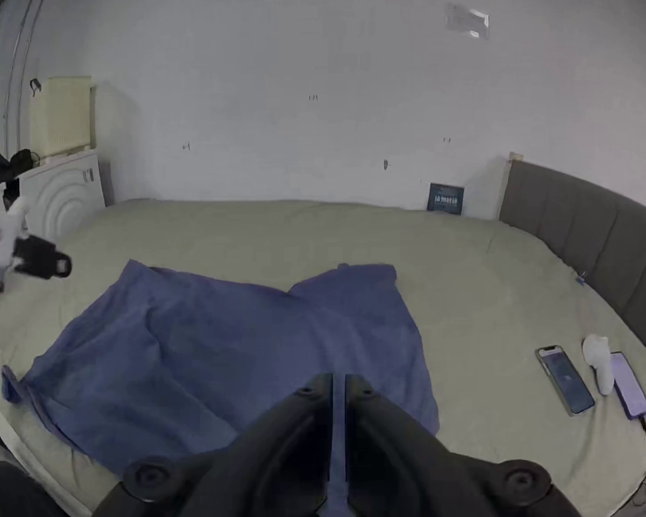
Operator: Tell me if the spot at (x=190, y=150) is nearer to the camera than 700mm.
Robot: No
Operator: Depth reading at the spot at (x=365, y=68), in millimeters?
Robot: 881mm
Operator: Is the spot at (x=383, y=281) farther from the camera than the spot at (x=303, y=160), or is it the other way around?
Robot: The spot at (x=303, y=160)
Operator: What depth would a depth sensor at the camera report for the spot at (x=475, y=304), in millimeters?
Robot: 433mm
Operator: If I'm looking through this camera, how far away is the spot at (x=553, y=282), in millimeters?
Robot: 468mm
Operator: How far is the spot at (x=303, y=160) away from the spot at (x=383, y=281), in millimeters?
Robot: 805mm
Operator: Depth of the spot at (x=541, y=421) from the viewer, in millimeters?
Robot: 207mm
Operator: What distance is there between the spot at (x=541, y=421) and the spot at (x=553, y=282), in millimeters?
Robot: 426mm
